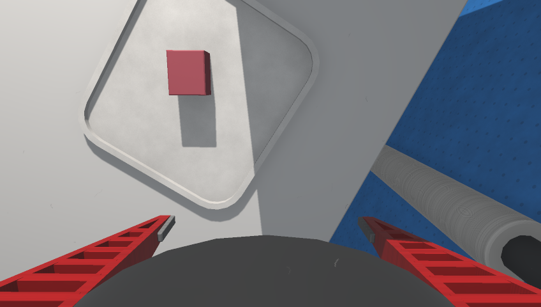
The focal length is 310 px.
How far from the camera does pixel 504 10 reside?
2.478 feet

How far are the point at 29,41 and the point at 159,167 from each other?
21.2 centimetres

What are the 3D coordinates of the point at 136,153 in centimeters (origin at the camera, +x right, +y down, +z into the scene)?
(-17.1, 0.0, 39.3)

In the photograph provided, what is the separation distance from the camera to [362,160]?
0.396m

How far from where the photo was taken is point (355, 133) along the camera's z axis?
15.29 inches

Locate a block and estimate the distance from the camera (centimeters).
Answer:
[189, 72], 34.0 centimeters

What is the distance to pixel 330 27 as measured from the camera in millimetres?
362

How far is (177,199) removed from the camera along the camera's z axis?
1.342 feet

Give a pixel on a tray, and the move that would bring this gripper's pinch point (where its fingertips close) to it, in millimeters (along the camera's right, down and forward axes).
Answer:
(198, 128), offset (-88, -63, 235)

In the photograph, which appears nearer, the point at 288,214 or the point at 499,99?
the point at 288,214

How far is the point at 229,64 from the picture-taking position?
369mm

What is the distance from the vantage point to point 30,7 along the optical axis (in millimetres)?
361

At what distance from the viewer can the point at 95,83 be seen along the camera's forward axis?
0.368 meters

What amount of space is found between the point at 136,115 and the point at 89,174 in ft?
0.344

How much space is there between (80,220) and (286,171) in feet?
0.940

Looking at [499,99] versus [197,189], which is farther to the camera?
[499,99]

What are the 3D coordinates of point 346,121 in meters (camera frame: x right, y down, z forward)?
(0.095, -0.040, 0.385)

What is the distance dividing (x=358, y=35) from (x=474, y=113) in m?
0.481

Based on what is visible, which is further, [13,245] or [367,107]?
[13,245]
